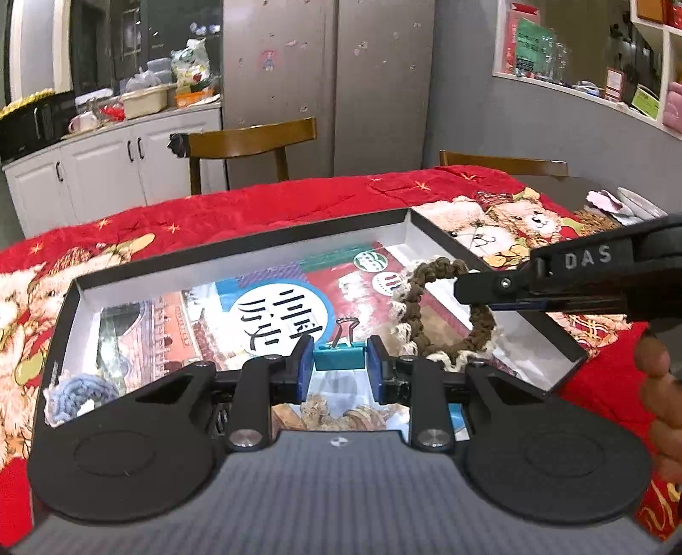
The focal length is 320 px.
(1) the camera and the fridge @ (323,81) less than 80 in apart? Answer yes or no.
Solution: yes
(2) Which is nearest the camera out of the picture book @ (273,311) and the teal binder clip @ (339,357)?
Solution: the teal binder clip
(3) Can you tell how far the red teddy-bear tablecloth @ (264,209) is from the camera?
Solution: approximately 15.0 in
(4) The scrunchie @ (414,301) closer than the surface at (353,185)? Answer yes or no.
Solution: yes
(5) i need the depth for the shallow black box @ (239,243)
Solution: approximately 9.9 in
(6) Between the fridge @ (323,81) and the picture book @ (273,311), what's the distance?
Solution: approximately 46.4 in
